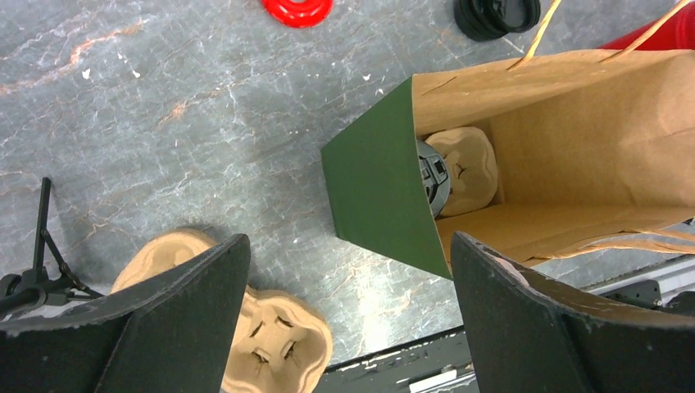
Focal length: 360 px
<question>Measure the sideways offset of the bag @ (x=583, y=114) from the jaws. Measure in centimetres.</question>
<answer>21.1cm right.</answer>
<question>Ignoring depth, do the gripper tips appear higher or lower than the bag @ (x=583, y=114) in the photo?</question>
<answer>The gripper tips are lower in the photo.</answer>
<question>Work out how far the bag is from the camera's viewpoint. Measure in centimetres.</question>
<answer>Maybe 31.8cm.</answer>
